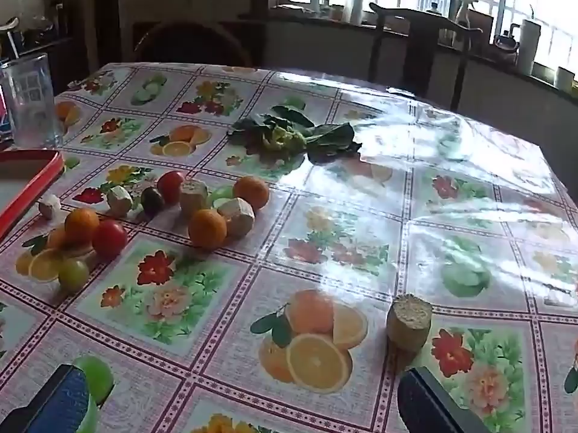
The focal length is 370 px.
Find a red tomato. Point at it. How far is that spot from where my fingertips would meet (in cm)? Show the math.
Where the fingertips would meet: at (243, 363), depth ≈ 12.9 cm
Red tomato: at (111, 235), depth ≈ 31.1 cm
Forward = object depth - fingertip depth = 31.1 - 12.9 = 18.2 cm
Right of the fingertips ≈ -11.3 cm
Down from the fingertips ≈ -5.8 cm
Total distance = sqrt(forward^2 + right^2 + down^2) = sqrt(18.2^2 + (-11.3)^2 + (-5.8)^2) = 22.2 cm
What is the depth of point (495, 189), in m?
0.395
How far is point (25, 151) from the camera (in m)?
0.450
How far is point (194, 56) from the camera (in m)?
1.720
